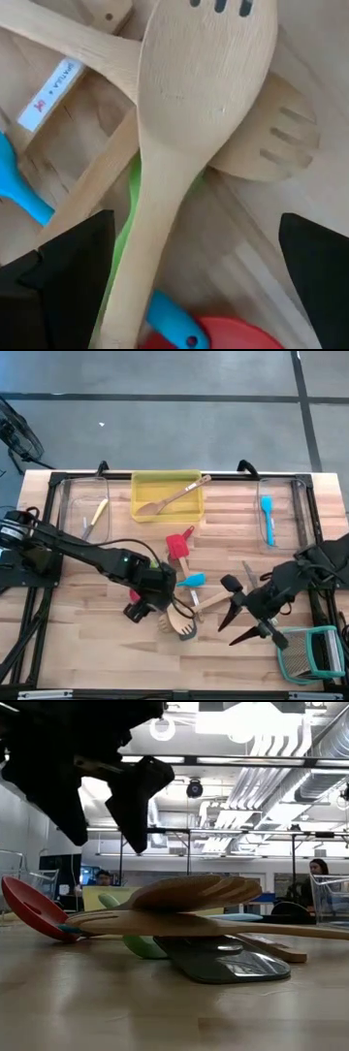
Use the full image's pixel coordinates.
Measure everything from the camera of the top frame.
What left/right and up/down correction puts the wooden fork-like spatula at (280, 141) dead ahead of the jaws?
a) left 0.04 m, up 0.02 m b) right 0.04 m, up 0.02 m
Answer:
b
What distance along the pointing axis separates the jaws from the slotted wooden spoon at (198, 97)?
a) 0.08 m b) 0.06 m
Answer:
b
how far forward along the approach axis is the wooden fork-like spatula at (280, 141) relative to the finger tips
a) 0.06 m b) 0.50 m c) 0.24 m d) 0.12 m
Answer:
a
